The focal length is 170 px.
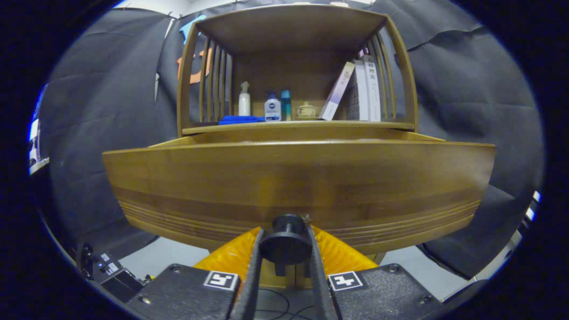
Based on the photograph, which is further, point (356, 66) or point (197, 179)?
point (356, 66)

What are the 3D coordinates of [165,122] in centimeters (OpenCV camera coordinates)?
(-84.0, -30.4, 98.2)

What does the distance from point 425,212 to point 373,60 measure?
1.738 ft

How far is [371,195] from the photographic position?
14.6cm

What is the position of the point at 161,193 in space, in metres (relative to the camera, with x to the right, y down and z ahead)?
(-0.144, 0.044, 0.161)

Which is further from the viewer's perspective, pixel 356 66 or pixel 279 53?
pixel 279 53

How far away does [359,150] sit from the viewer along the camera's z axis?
13.6cm

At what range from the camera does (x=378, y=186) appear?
5.64 inches

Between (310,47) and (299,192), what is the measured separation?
2.225 ft

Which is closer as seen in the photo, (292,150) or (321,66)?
(292,150)

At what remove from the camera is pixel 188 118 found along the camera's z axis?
37.9 cm

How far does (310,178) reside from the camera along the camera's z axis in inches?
5.69

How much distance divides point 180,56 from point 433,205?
150.8 centimetres

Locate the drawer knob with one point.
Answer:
(285, 239)

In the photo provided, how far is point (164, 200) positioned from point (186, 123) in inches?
11.08

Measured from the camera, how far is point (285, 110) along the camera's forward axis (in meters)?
0.631

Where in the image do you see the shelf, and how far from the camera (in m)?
(298, 125), 0.332 m

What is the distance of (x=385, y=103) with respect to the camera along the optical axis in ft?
1.382

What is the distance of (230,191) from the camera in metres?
0.152
